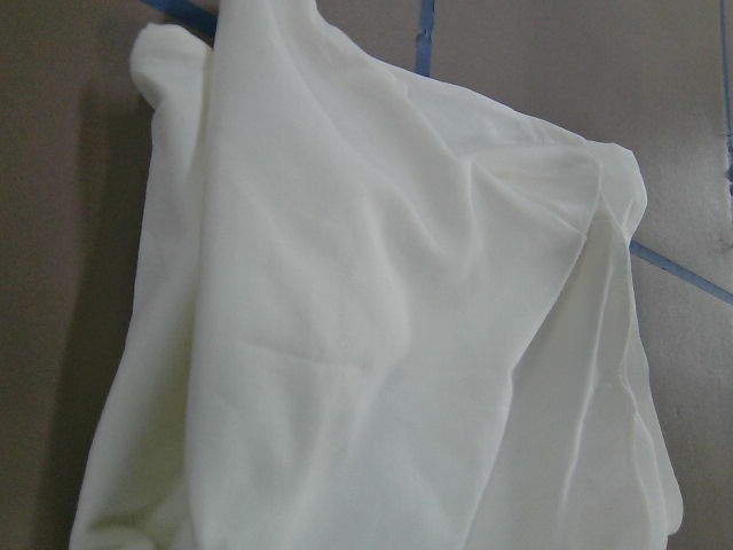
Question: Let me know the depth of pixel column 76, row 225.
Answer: 175 millimetres.

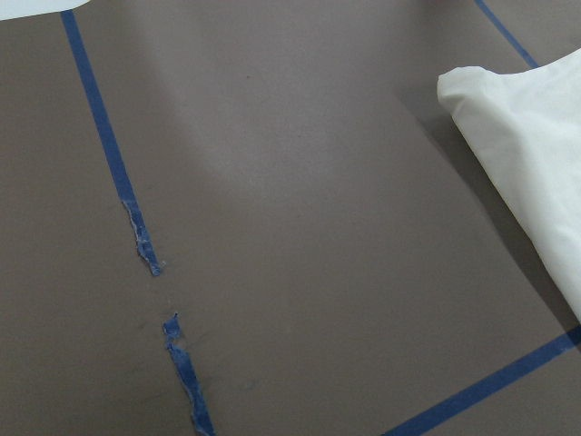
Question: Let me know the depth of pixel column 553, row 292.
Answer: 301 millimetres.

